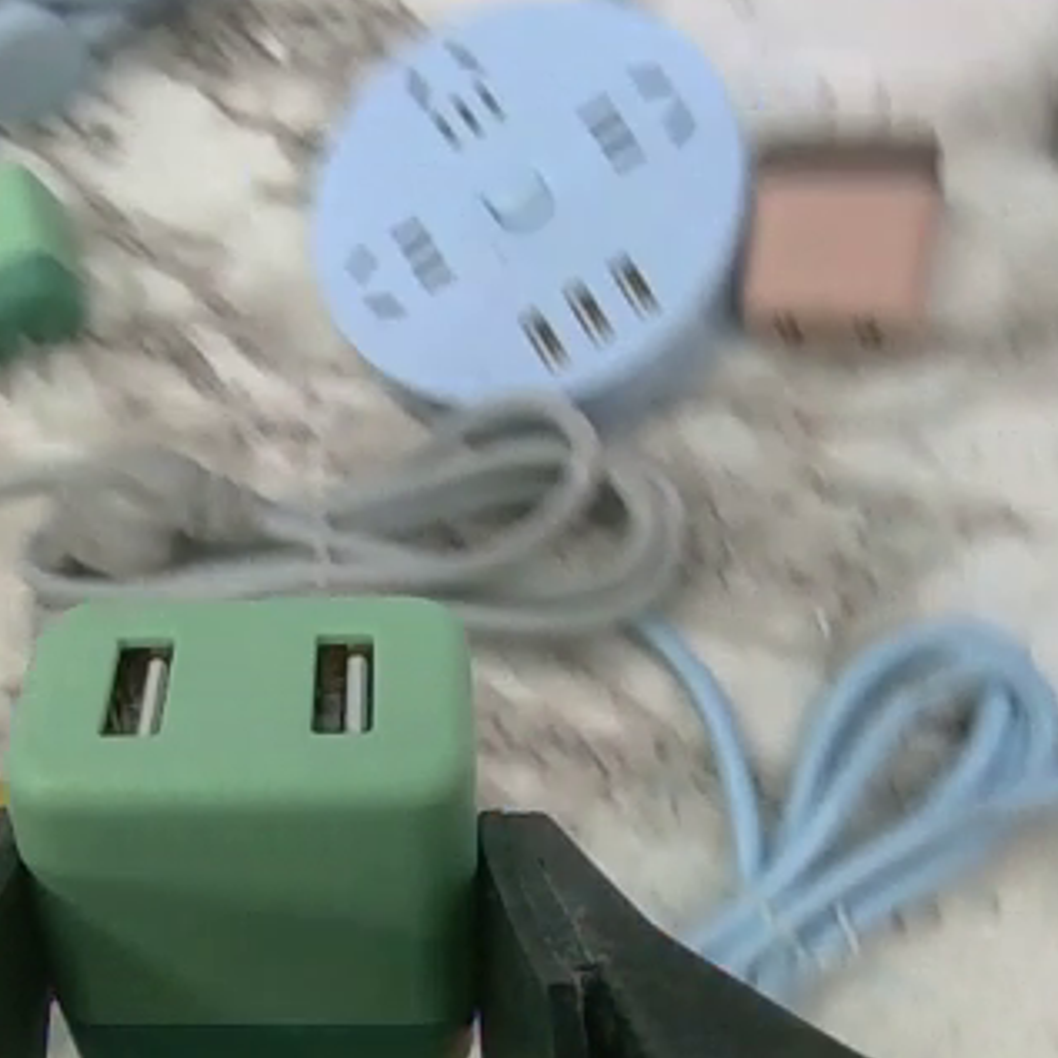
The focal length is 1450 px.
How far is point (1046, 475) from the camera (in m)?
0.330
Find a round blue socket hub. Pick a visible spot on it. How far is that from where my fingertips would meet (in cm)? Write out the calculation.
Where the fingertips would meet: at (274, 833), depth ≈ 14.9 cm
Round blue socket hub: at (532, 195), depth ≈ 35.0 cm
Forward = object depth − fingertip depth = 35.0 − 14.9 = 20.1 cm
Right of the fingertips ≈ 5.3 cm
Down from the fingertips ≈ -12.9 cm
Total distance = √(forward² + right² + down²) = √(20.1² + 5.3² + (-12.9)²) = 24.5 cm
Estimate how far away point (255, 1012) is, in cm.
13.2
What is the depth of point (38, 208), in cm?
40.8
